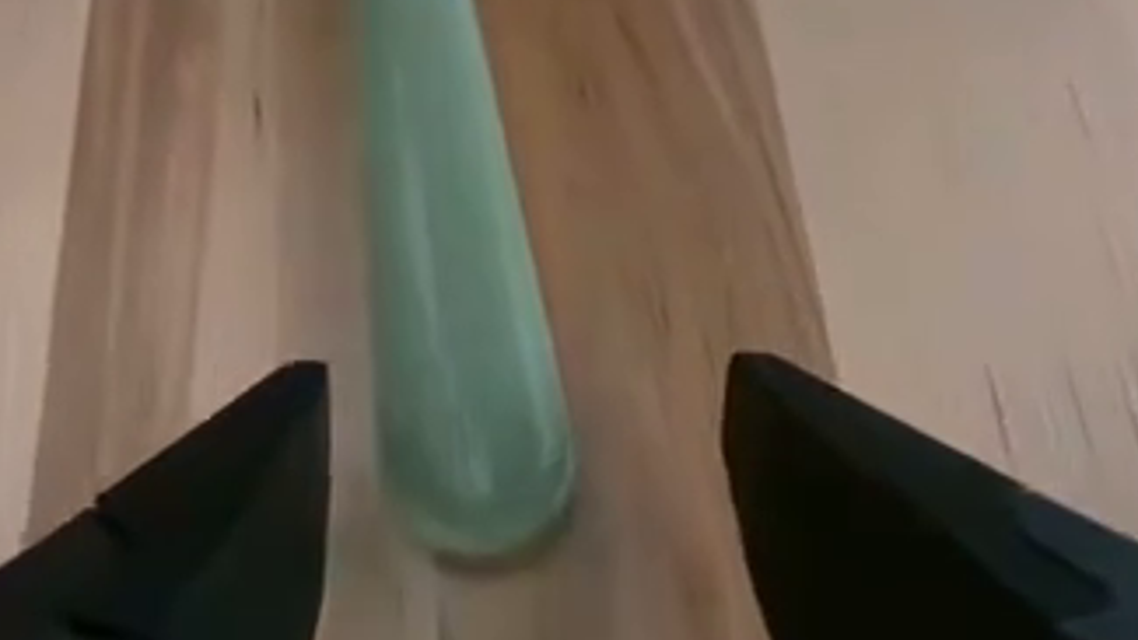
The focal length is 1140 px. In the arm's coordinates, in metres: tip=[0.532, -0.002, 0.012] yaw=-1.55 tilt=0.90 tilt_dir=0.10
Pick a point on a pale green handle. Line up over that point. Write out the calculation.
Pale green handle: pixel (470, 421)
Spot straight below the gripper: (539, 450)
Gap right in the image ≈ -0.007 m
Gap up in the image ≈ 0.003 m
Image right, in the arm's axes = (cos(yaw), sin(yaw)) = (cos(-1.55), sin(-1.55)) = (0.021, -1.000)
Image up, in the arm's axes = (-sin(yaw), cos(yaw)) = (1.000, 0.021)
Move = gap right × image right + gap up × image up = -0.007 × (0.021, -1.000) + 0.003 × (1.000, 0.021) = (0.003, 0.007) m
Target = tip + move = (0.532, -0.002) + (0.003, 0.007) = (0.535, 0.005) m
Length of the move = √(0.003² + 0.007²) = 0.008 m
Lined up to begin with (within 0.02 m)? 0.008 < 0.02, so yes
